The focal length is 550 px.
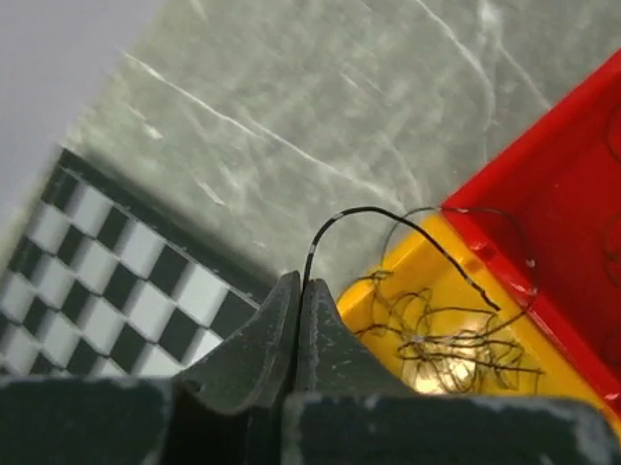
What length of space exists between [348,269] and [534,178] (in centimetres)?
14.2

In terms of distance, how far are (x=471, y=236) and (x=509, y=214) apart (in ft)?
0.231

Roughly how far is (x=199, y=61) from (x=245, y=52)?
0.047 meters

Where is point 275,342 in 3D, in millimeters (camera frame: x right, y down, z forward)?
(-6, 19, 96)

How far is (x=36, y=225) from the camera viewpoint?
19.97 inches

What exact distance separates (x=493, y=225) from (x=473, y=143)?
0.075 meters

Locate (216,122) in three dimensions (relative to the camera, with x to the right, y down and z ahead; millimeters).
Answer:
(-79, -92, 456)

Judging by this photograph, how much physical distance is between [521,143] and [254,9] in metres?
0.281

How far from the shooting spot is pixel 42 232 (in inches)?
19.75

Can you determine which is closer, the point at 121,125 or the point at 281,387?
the point at 281,387

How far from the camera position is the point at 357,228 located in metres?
0.387

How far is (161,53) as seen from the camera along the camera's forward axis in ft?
1.628

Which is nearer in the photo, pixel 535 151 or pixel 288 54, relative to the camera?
pixel 535 151

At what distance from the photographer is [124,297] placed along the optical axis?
44.7 cm

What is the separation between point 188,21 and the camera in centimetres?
48.7

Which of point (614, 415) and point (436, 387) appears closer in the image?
point (614, 415)

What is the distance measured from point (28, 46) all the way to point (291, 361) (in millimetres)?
473

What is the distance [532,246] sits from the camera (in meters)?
0.329

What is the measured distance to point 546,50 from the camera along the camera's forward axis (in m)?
0.344

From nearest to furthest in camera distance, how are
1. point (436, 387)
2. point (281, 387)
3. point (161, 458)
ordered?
point (161, 458) < point (281, 387) < point (436, 387)

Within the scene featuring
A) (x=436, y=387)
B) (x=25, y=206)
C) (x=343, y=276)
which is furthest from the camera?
(x=25, y=206)

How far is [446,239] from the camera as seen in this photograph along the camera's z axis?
10.94 inches

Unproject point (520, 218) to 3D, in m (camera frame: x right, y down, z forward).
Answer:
(0.130, -0.009, 0.333)
